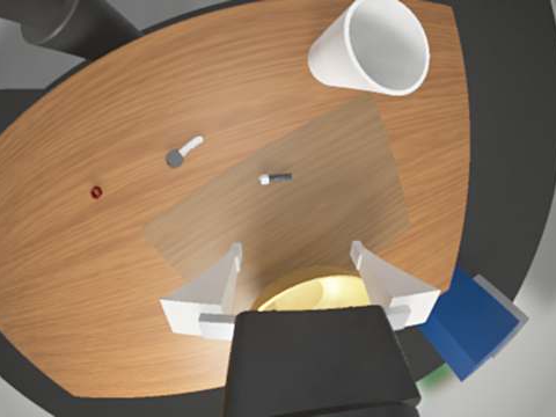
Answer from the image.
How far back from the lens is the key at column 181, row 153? 0.226 m.
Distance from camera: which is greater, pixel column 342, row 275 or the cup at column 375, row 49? Pixel column 342, row 275.
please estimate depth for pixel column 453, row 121 0.287 m.
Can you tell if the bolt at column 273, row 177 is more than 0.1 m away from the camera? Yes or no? Yes.
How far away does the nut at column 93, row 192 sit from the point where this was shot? 0.214 m.
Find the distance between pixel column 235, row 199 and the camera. 0.261 m.
